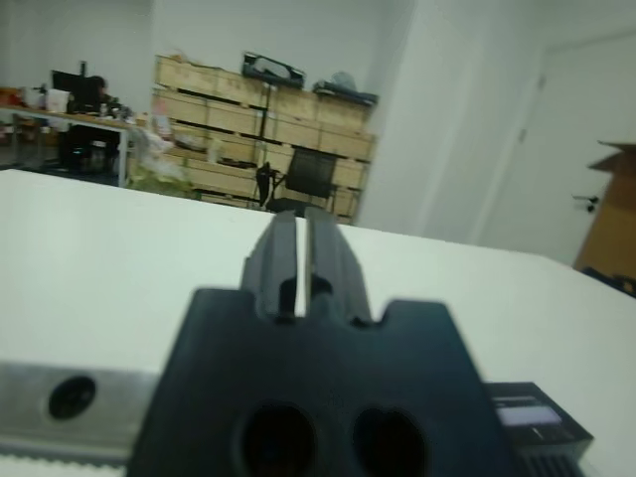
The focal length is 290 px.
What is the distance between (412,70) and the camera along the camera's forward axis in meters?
2.661

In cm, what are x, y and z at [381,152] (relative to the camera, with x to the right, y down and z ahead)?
(78.7, -85.8, 286.8)

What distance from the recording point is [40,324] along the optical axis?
221 millimetres

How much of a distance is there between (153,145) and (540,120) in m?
3.323

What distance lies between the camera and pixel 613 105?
1965mm

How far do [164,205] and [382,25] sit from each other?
3.653 meters

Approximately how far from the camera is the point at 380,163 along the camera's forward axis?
2.900 m

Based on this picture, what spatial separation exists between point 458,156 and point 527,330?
297.5cm

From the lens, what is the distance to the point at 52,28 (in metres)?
3.251

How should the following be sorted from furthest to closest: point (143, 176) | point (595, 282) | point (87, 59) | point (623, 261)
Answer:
point (87, 59) > point (143, 176) > point (623, 261) > point (595, 282)

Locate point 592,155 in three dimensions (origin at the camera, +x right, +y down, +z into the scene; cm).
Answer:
(214.1, -62.1, 209.4)

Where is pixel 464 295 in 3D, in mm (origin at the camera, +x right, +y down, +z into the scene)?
(247, 84, 442)

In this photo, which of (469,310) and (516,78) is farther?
(516,78)

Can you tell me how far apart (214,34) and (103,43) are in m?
1.395

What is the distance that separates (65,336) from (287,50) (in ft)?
12.182

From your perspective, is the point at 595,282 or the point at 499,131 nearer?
the point at 595,282

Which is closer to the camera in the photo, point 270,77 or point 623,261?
point 623,261

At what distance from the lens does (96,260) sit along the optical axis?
331 millimetres

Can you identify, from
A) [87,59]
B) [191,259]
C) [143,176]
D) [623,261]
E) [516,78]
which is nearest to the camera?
[191,259]

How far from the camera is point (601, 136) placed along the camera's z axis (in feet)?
6.694

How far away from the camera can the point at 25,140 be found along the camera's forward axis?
351.6 cm

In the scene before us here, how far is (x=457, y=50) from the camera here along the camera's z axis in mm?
2626

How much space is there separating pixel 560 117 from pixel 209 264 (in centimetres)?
320.7
